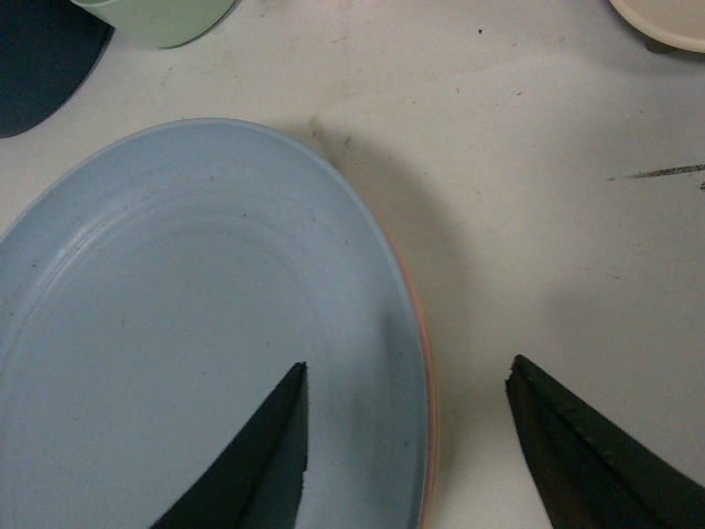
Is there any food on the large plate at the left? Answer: No, it holds no food.
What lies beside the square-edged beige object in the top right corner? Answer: The beige object's edge is curved, not square.
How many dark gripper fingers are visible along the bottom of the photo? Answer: There are two dark gripper fingers visible.
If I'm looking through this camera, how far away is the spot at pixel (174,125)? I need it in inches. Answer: 7.5 in.
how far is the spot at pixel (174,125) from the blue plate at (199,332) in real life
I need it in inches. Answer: 3.6 in.
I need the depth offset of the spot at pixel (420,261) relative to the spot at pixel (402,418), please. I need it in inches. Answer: 1.8 in.
